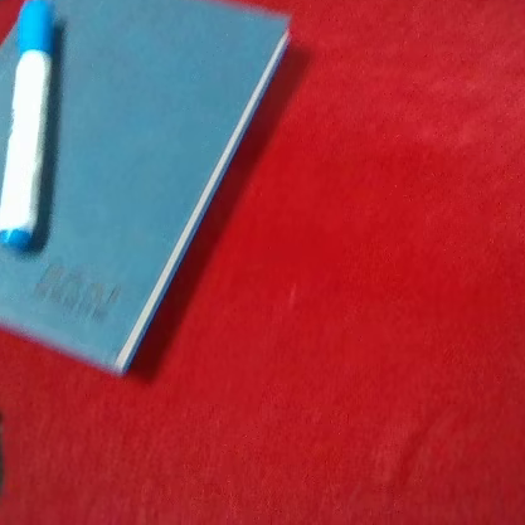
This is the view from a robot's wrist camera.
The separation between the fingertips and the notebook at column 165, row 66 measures 0.341 m.
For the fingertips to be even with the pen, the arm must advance 0.319 m.
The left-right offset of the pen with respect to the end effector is 0.120 m left.
